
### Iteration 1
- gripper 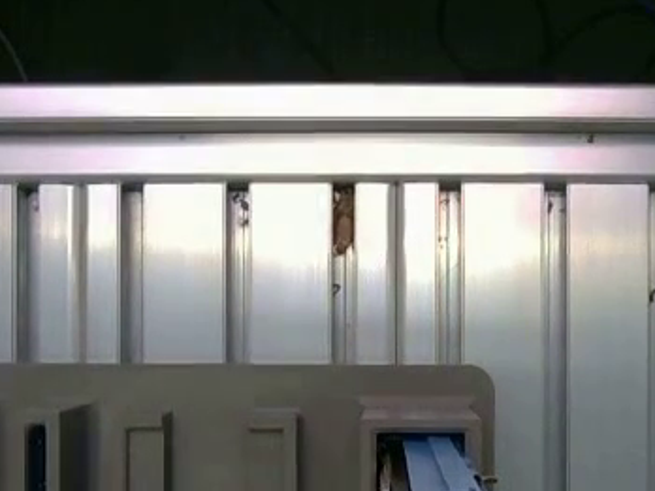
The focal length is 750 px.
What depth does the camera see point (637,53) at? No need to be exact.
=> around 1.12 m
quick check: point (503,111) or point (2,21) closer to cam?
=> point (503,111)
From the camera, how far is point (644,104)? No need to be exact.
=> around 0.28 m

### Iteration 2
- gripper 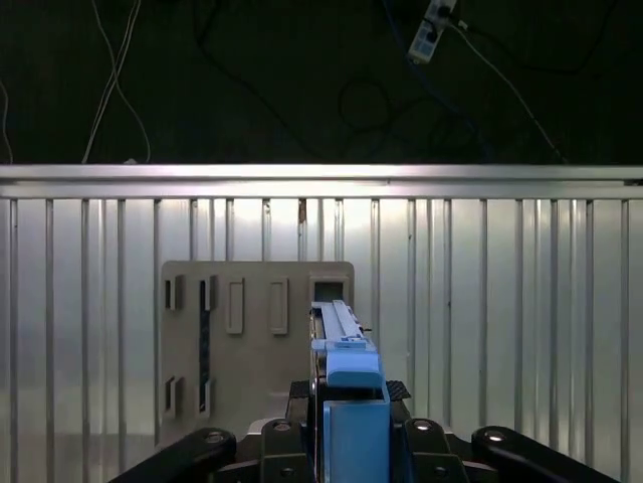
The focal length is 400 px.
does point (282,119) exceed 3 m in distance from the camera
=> nope
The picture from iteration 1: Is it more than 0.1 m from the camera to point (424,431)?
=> yep
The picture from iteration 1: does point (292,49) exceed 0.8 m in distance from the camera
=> yep
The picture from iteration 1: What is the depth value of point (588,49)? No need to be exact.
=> around 1.13 m
